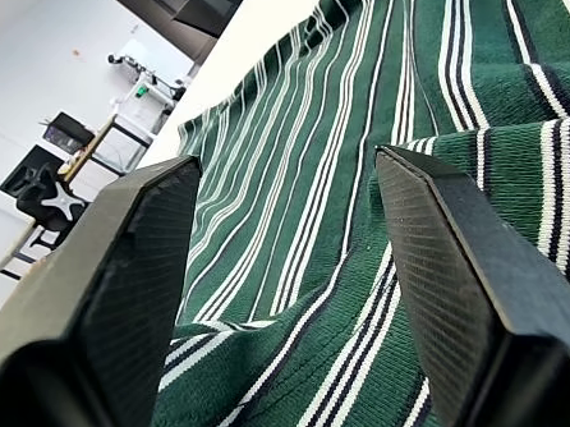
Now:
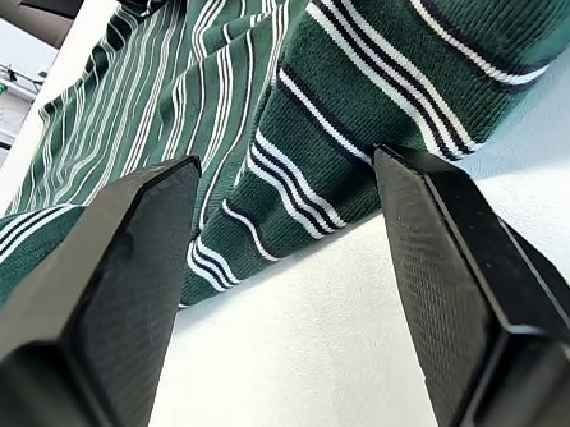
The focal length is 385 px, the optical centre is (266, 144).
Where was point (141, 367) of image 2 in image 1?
on the gripper
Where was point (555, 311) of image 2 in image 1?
on the gripper
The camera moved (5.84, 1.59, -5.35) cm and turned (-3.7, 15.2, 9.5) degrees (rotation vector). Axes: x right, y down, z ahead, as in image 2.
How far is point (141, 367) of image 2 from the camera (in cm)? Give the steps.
Match in image 1: it moves with the camera, so can't triangulate
Depth ≈ 6.8 cm
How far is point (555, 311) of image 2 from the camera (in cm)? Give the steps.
Match in image 1: it moves with the camera, so can't triangulate
Depth ≈ 5.3 cm
